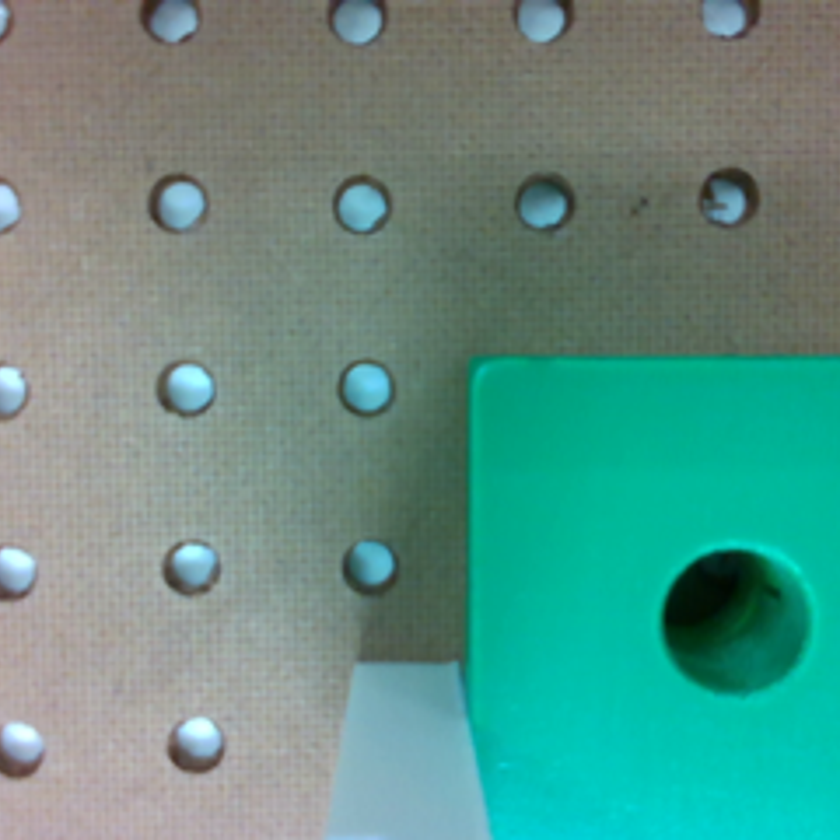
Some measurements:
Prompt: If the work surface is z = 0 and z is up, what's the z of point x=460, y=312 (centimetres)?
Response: 0.0

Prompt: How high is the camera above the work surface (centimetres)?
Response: 15.0

